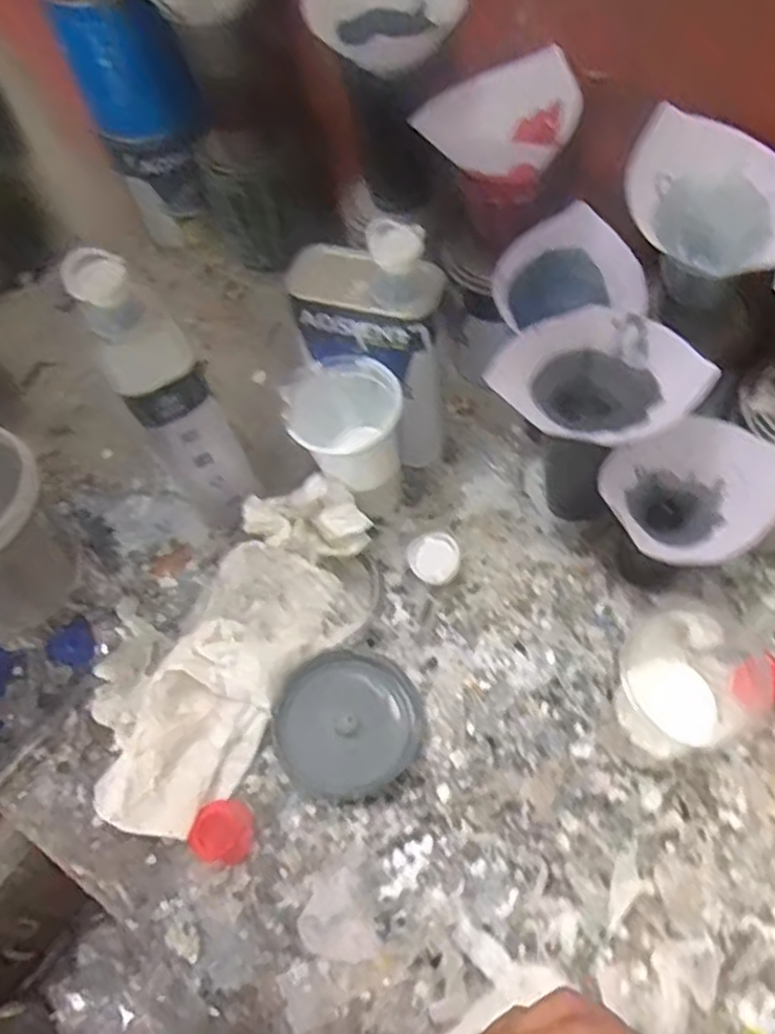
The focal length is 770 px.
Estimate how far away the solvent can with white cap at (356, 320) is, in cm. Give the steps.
Opposite edges: (339, 246), (428, 468)
Physical size ≈ 19.1 cm
Size in pixels = √((428 - 339)² + (468 - 246)²) = 239 px
Distance from the camera = focal length · physical size / size in pixels = 770 · 19.1 / 239 = 61.5 cm
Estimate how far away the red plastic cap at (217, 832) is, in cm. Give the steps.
Opposite edges: (188, 834), (255, 834)
Physical size ≈ 4.6 cm
Size in pixels = 255 - 188 = 67 px
Distance from the camera = focal length · physical size / size in pixels = 770 · 4.6 / 67 = 52.9 cm
